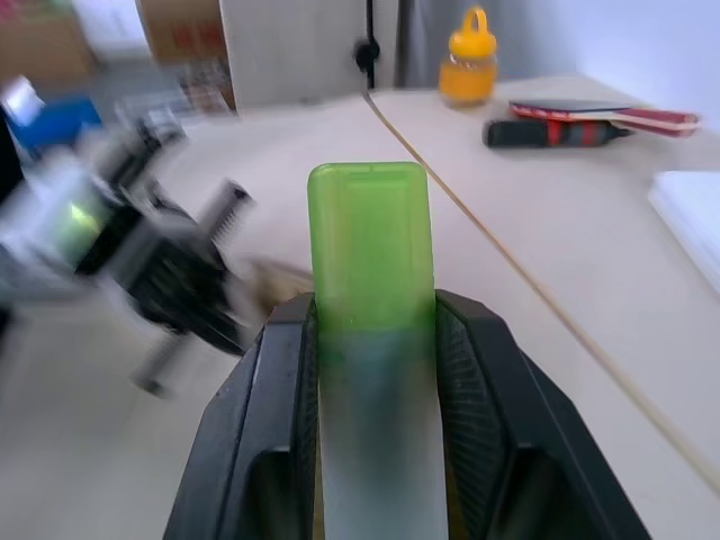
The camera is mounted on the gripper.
> the camera and the spot at pixel x=64, y=192 less than 40 centimetres apart?
Yes
> I want to know how far the spot at pixel x=465, y=365 is from the spot at pixel x=511, y=345.
Around 0.8 centimetres
> For this image, determine the depth of the spot at pixel x=449, y=109.
Around 62.8 centimetres
> Compute the depth of the spot at pixel x=609, y=152 in camera coordinates.
Around 50.4 centimetres
> From this vantage point, how far off is the spot at pixel x=465, y=365?
Around 7.3 centimetres
> How far is the spot at pixel x=511, y=345 from me, looking through this camera?
Around 7.1 centimetres
> Could you tell me how far apart the spot at pixel x=64, y=192 and the spot at pixel x=609, y=152 really are?
Around 53.2 centimetres
> Which sits further from the lens, the spot at pixel x=567, y=138 or the spot at pixel x=387, y=232?
The spot at pixel x=567, y=138
